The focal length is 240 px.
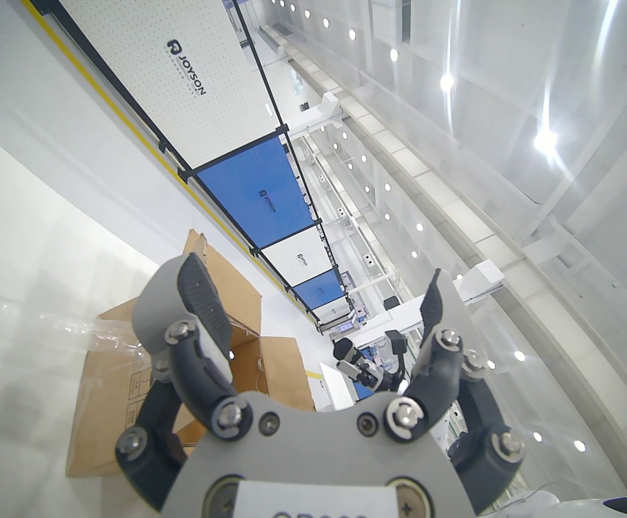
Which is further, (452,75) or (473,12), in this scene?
(452,75)

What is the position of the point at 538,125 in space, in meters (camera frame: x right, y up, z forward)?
(4.887, 2.985, 4.805)

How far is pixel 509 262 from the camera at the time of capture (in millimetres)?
6335

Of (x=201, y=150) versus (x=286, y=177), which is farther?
(x=286, y=177)

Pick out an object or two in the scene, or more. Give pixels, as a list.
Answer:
- box (143,356)

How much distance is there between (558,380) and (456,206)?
551.7 centimetres

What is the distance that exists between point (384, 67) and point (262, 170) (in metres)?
8.029

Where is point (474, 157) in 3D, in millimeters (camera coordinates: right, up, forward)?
(4380, 2872, 6426)

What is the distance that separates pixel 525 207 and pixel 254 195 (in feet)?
22.697

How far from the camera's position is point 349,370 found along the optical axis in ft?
1.769

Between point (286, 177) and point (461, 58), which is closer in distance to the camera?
point (286, 177)

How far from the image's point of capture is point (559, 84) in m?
4.042

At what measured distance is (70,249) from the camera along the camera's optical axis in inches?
15.29

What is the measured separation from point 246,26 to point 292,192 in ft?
5.097

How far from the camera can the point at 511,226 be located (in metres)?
6.427

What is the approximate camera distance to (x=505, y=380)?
6522mm

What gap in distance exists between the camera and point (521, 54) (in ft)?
14.213

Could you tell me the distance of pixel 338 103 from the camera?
9.084 m
